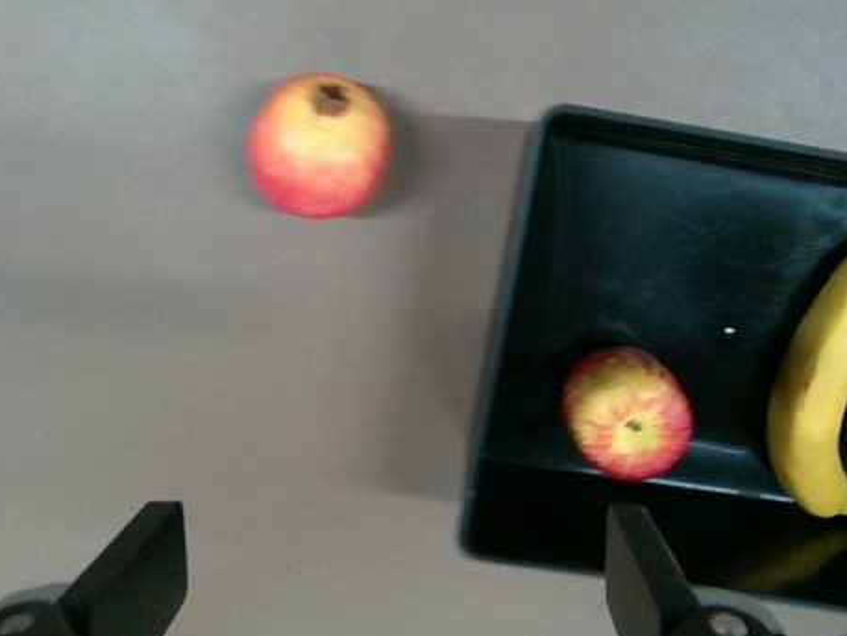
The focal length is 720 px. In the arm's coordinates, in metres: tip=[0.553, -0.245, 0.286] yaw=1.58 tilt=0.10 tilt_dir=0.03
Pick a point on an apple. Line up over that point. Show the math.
Apple: at (627, 413)
Spot straight below the gripper: (422, 283)
Offset right in the picture ≈ 0.115 m
Offset up in the picture ≈ -0.064 m
Picture right, in the arm's axes = (cos(yaw), sin(yaw)) = (cos(1.58), sin(1.58)) = (-0.009, 1.000)
Picture up, in the arm's axes = (-sin(yaw), cos(yaw)) = (-1.000, -0.009)
Move = offset right × picture right + offset up × picture up = 0.115 × (-0.009, 1.000) + (-0.064) × (-1.000, -0.009) = (0.063, 0.116) m
New position = tip + move = (0.553, -0.245) + (0.063, 0.116) = (0.616, -0.129) m
Length of the move = √(0.063² + 0.116²) = 0.132 m
Lined up already (within 0.02 m)? 0.132 ≥ 0.02, so no
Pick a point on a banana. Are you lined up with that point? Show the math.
Banana: at (833, 376)
Spot straight below the gripper: (422, 283)
Offset right in the picture ≈ 0.245 m
Offset up in the picture ≈ -0.053 m
Picture right, in the arm's axes = (cos(yaw), sin(yaw)) = (cos(1.58), sin(1.58)) = (-0.009, 1.000)
Picture up, in the arm's axes = (-sin(yaw), cos(yaw)) = (-1.000, -0.009)
Move = offset right × picture right + offset up × picture up = 0.245 × (-0.009, 1.000) + (-0.053) × (-1.000, -0.009) = (0.051, 0.245) m
New position = tip + move = (0.553, -0.245) + (0.051, 0.245) = (0.604, 0.000) m
Length of the move = √(0.051² + 0.245²) = 0.250 m
Lined up (within 0.02 m)? 0.250 ≥ 0.02, so no
